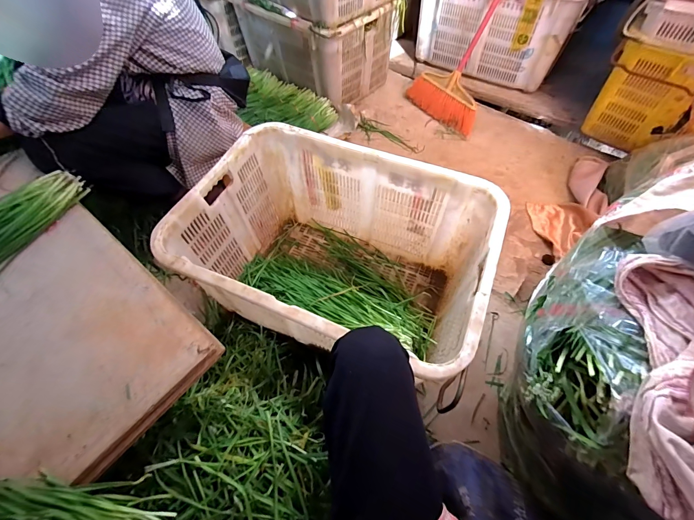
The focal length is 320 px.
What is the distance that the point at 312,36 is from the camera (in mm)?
1141

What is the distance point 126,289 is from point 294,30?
108.9cm

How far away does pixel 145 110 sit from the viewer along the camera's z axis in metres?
0.863

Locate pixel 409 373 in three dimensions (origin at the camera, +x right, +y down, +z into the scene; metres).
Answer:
(0.082, 0.149, 0.415)

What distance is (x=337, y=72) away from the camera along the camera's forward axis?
1247 mm

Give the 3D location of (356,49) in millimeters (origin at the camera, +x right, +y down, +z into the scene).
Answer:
(37, -819, 1231)

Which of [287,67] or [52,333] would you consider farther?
[287,67]

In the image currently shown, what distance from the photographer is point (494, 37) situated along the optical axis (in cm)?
126.6

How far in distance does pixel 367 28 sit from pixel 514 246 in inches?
38.17

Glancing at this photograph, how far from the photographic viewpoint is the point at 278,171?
37.45 inches

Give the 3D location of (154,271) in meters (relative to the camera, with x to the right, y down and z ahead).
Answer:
(-0.604, 0.036, 0.995)

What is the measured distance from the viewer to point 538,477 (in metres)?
0.588

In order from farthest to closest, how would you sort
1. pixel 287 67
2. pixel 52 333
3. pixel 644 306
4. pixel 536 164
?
pixel 287 67 → pixel 536 164 → pixel 52 333 → pixel 644 306

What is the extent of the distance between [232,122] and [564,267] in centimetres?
89.7

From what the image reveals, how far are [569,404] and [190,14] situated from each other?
1.084 metres

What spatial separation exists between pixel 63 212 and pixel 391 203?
73.6 cm

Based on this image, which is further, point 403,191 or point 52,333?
point 403,191

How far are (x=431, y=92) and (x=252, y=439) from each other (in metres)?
1.425

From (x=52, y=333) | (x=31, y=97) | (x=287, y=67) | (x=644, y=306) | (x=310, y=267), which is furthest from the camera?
(x=287, y=67)

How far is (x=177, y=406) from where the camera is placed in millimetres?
636

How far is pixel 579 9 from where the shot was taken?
1078mm

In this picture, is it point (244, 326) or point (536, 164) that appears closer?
point (244, 326)

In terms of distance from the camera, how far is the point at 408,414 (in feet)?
1.347
